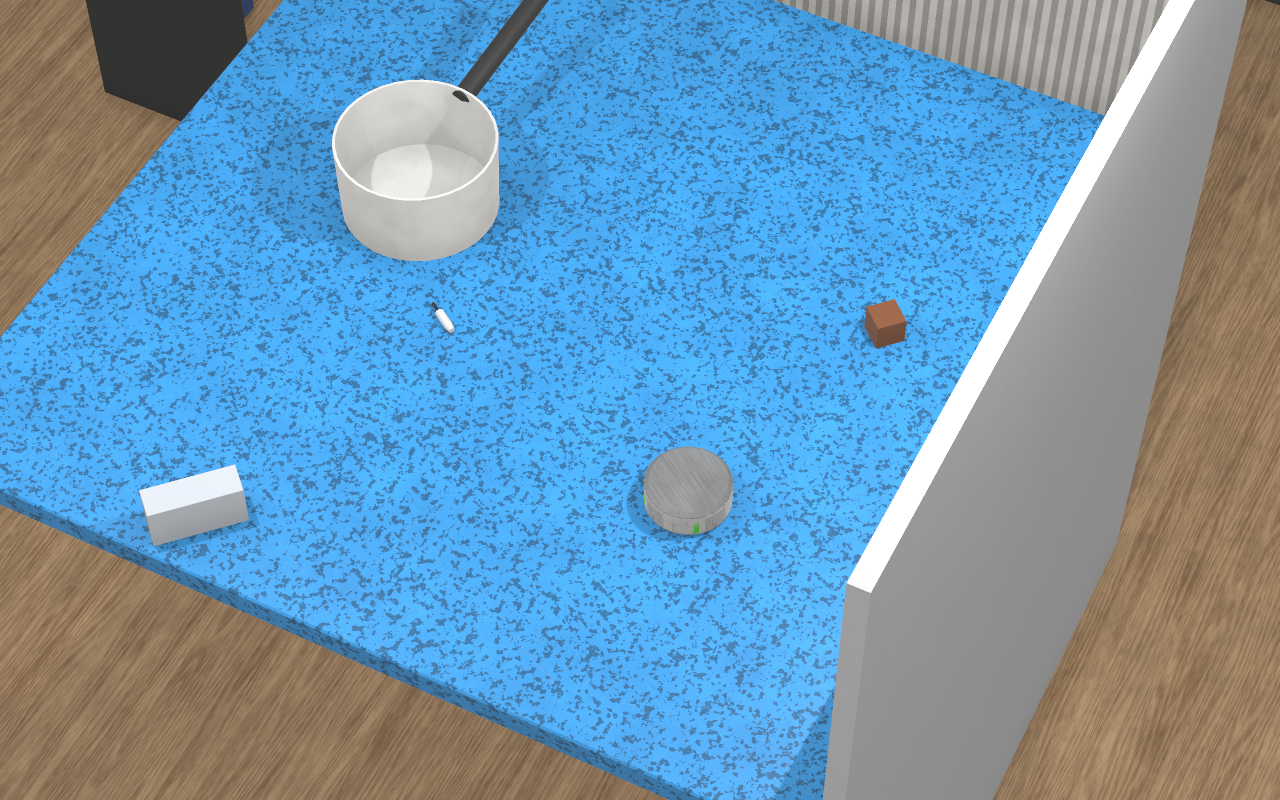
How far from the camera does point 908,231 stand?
2.869m

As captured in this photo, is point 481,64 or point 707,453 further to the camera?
point 481,64

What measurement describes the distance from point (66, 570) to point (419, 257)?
0.915 m

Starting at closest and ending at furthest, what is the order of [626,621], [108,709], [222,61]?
[626,621], [108,709], [222,61]

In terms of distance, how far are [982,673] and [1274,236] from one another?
1288mm

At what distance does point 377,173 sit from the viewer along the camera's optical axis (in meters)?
2.912

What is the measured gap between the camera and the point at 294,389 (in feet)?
8.978

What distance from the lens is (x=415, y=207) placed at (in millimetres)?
2774

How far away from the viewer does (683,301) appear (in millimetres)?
2809

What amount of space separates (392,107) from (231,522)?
51.2 centimetres

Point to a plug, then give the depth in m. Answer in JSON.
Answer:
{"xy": [443, 318], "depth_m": 2.782}

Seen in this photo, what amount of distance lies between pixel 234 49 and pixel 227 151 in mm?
1119

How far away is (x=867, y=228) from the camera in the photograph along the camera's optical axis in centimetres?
287.1

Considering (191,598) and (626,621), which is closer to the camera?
(626,621)

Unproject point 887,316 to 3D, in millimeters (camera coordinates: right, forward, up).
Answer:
(247, 2757, 83)

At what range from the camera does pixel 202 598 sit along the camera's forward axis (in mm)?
3484

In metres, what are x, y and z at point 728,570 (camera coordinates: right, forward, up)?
(0.083, 2.604, -0.161)

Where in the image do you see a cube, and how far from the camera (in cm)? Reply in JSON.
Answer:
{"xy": [885, 323], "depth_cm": 275.2}

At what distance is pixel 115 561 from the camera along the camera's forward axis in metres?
3.518
